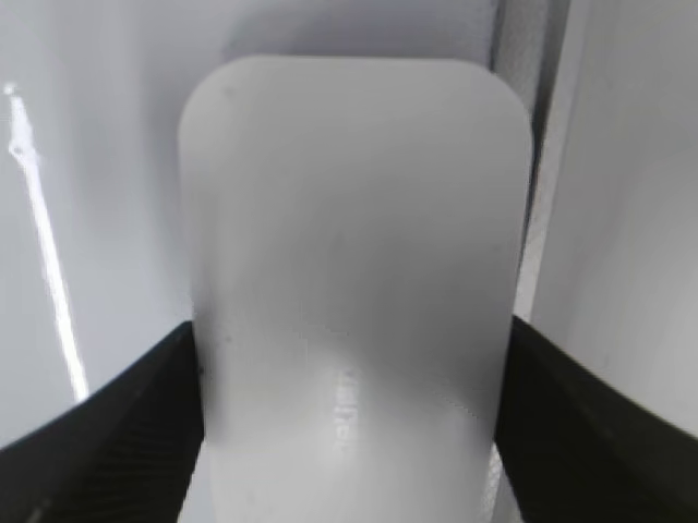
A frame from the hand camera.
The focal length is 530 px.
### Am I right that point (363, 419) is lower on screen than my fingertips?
Yes.

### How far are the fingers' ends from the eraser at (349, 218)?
4.1 cm.

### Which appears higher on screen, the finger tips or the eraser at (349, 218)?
The eraser at (349, 218).

